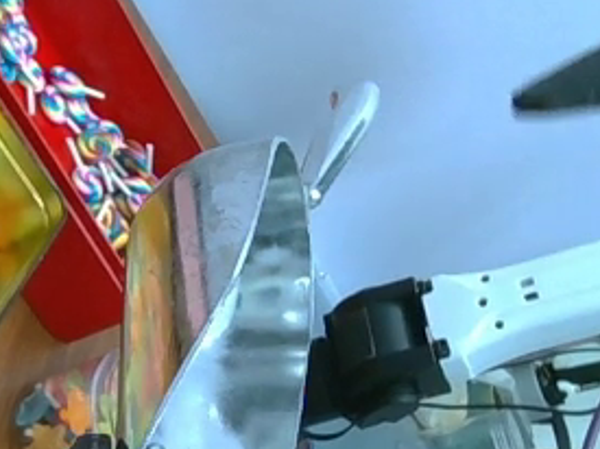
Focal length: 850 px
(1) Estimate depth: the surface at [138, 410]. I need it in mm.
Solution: Roughly 136 millimeters from the viewpoint.
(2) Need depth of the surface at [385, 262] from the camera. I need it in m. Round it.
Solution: Its depth is about 0.94 meters.
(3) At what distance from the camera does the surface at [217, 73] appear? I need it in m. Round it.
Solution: The camera is 0.83 meters from the surface at [217, 73].
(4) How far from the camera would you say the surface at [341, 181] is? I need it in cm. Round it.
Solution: The camera is 88 centimeters from the surface at [341, 181].
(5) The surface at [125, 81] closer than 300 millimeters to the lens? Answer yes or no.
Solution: No.
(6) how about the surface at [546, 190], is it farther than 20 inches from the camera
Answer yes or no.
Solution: Yes.
